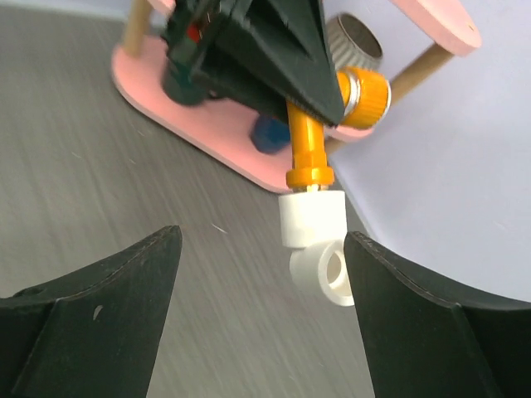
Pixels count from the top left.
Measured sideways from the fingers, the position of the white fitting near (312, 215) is 27 millimetres to the right.
